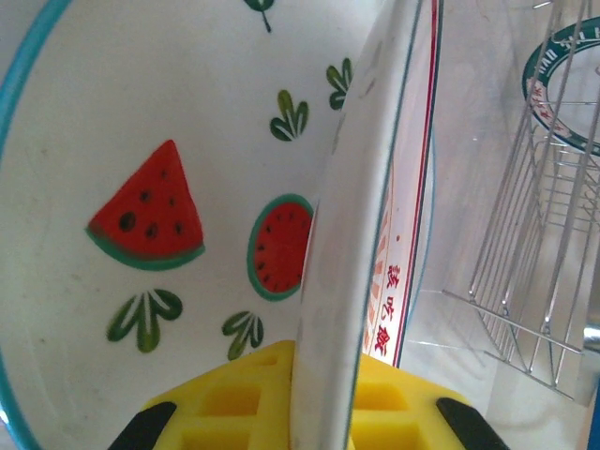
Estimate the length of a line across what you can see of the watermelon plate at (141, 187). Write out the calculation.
Physical size ≈ 2.9 cm
Edges: (126, 182), (198, 250)
Size in pixels = √((198 − 126)² + (250 − 182)²) = 99 px
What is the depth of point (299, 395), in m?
0.060
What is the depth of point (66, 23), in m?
0.085
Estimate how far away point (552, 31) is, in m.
0.389
